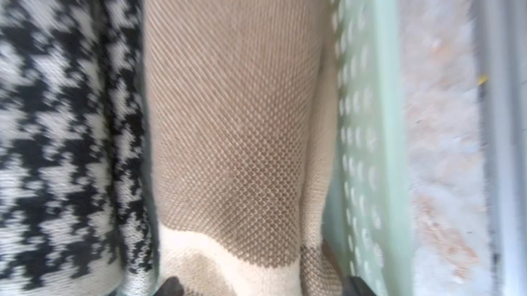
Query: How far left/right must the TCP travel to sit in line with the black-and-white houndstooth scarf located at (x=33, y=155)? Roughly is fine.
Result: 12 centimetres left.
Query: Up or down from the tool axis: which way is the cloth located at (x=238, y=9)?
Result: Up.
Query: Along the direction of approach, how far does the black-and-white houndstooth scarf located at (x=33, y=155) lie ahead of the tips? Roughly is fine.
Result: 5 centimetres.
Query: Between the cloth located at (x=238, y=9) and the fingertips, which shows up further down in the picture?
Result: The fingertips.
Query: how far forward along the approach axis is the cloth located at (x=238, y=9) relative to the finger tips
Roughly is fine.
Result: 6 centimetres.
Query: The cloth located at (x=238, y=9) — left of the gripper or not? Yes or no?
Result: Yes.
